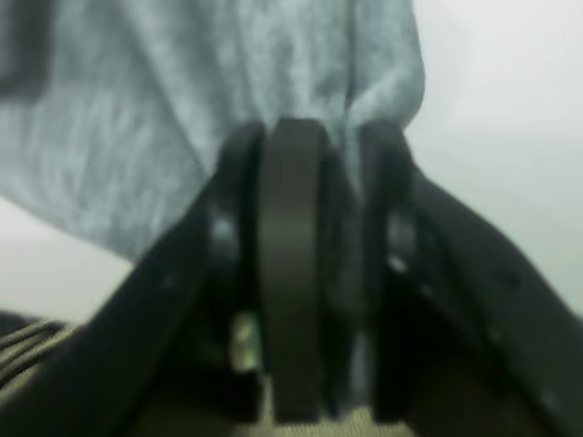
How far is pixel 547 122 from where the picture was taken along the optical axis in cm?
12.5

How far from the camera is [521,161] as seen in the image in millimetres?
127

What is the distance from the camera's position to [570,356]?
0.066 metres

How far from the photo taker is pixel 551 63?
0.123m

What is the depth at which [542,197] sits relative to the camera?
12.7 cm

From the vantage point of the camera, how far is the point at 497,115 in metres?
0.127
